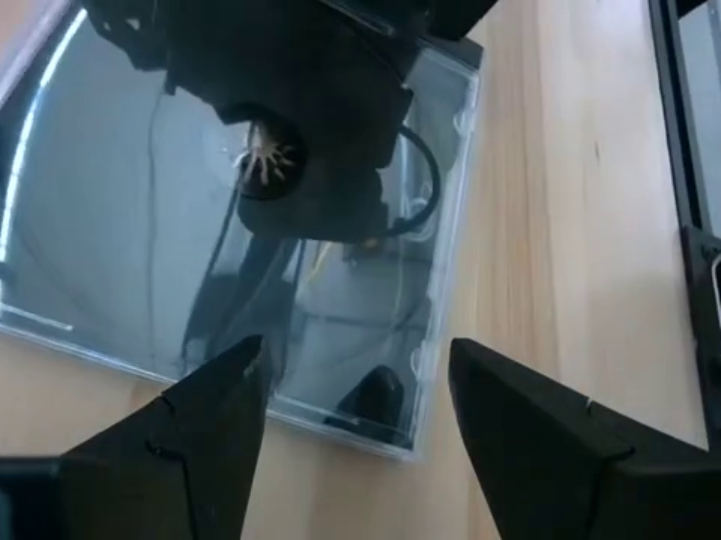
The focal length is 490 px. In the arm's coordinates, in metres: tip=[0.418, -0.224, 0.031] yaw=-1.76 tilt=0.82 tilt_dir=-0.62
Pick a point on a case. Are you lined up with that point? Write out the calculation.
Case: pixel (177, 188)
Going straight down, the gripper lands at: (303, 382)
Error right in the image ~ -0.041 m
Error up in the image ~ 0.053 m
Image right, in the arm's axes = (cos(yaw), sin(yaw)) = (cos(-1.76), sin(-1.76)) = (-0.188, -0.982)
Image up, in the arm's axes = (-sin(yaw), cos(yaw)) = (0.982, -0.188)
Move = error right * image right + error up * image up = -0.041 * (-0.188, -0.982) + 0.053 * (0.982, -0.188) = (0.060, 0.030) m
New position = tip + move = (0.418, -0.224) + (0.060, 0.030) = (0.478, -0.194) m
Length of the move = sqrt(0.060**2 + 0.030**2) = 0.067 m
Lined up (within 0.02 m)? 0.067 >= 0.02, so no
